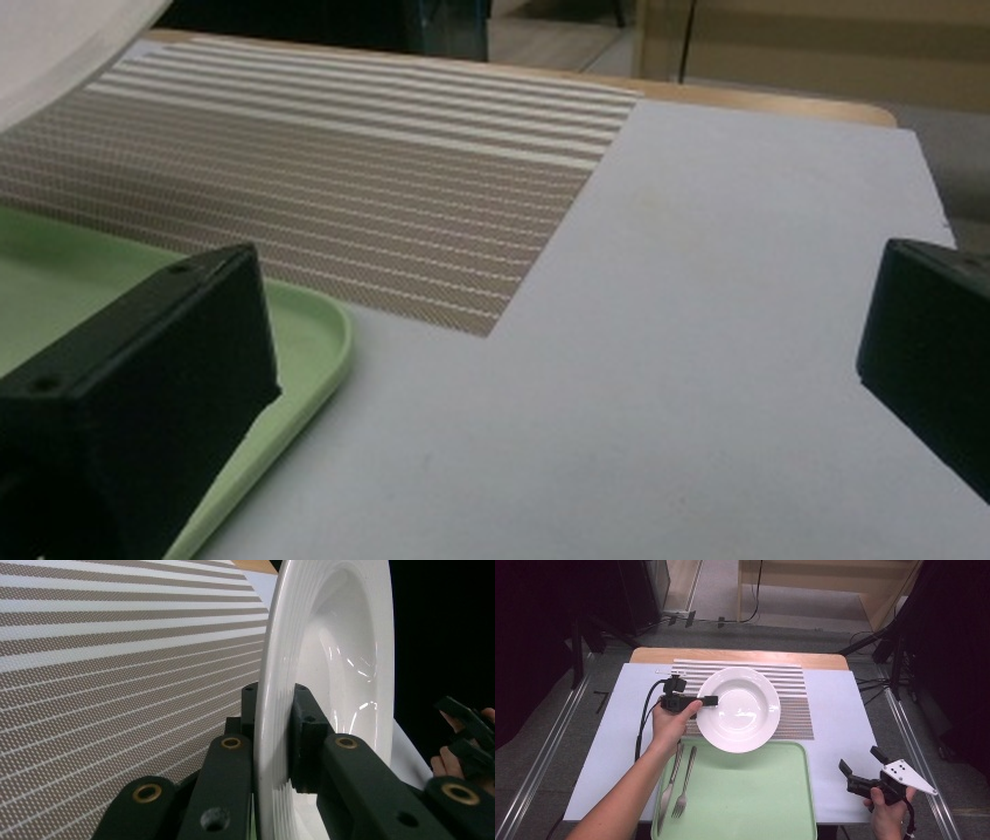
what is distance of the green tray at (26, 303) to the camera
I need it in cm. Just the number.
26.0
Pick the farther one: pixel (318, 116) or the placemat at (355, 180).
pixel (318, 116)
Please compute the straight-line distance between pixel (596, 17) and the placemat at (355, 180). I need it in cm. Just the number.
341.8
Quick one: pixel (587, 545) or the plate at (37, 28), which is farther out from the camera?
plate at (37, 28)
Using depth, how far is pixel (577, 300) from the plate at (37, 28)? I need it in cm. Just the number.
25.7
